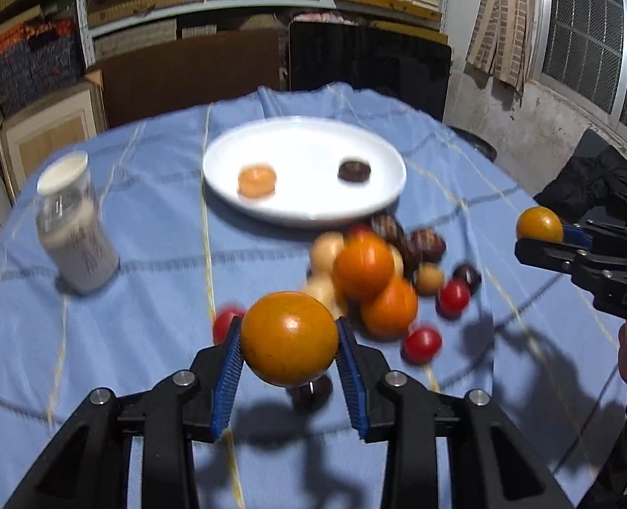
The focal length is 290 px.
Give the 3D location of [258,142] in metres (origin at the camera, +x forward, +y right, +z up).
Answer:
(0.399, -0.080, 0.169)

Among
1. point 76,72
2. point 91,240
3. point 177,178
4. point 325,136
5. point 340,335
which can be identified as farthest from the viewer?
point 76,72

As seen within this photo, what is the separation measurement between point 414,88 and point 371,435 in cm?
170.2

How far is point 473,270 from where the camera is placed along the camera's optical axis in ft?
0.81

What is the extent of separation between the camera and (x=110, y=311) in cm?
20.7

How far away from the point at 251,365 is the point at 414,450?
2.60 inches

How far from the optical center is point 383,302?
0.20 metres

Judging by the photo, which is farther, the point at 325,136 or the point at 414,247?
the point at 325,136

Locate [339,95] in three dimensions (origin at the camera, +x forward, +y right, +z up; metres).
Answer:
(0.586, 0.067, 0.368)

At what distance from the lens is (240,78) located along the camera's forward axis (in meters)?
1.10

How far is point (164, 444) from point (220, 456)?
0.14 metres

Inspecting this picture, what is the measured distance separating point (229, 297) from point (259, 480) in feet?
0.49

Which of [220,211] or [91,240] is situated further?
[220,211]

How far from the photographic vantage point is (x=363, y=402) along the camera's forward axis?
0.07m

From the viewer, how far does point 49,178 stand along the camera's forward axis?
8.25 inches

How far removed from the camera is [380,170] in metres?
0.37

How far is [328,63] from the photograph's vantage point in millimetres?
1111

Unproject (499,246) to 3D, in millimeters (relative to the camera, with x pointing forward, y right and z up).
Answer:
(310, 240, 10)

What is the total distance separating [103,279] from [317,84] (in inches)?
50.62

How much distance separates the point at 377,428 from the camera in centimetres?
6.4

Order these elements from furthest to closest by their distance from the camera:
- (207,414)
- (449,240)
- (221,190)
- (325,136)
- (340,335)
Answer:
(325,136)
(449,240)
(221,190)
(340,335)
(207,414)

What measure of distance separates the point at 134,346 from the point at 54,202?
151mm

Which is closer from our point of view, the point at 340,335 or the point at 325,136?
the point at 340,335
